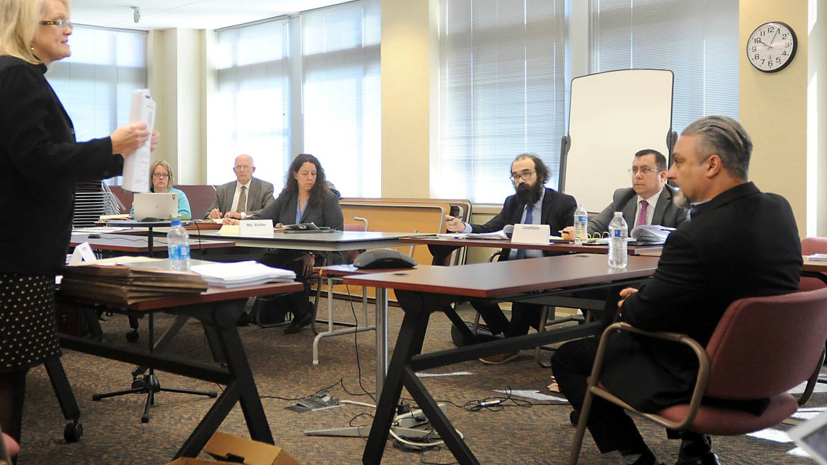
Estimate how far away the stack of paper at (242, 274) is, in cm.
229.1
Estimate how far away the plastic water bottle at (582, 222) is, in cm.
451.2
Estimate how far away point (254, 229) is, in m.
4.77
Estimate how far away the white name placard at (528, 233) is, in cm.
467.2
